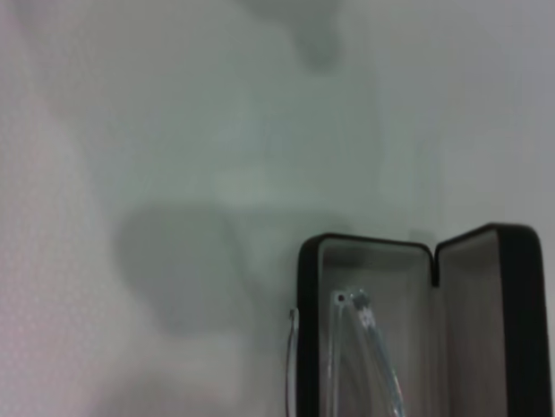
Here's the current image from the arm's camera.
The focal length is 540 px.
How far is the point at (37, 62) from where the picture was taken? Around 20.2 cm
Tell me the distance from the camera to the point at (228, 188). Around 23.2 cm
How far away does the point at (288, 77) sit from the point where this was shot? Around 25.7 cm
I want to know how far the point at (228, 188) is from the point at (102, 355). Around 8.2 cm
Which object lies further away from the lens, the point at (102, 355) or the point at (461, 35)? The point at (461, 35)
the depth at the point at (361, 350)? Around 24.4 cm
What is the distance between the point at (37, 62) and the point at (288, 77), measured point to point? Around 10.9 cm
